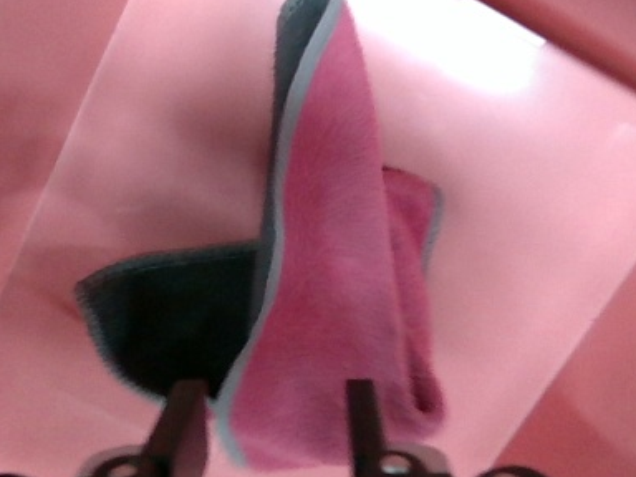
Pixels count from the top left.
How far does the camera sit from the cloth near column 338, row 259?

approximately 0.197 metres

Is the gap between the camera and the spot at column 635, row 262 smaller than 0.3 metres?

yes

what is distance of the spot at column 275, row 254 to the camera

approximately 0.201 metres

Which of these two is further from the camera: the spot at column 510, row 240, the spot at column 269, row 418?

the spot at column 510, row 240

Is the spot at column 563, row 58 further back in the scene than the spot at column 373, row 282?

yes

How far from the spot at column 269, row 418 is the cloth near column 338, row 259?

approximately 0.054 metres

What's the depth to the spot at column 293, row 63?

approximately 0.195 metres

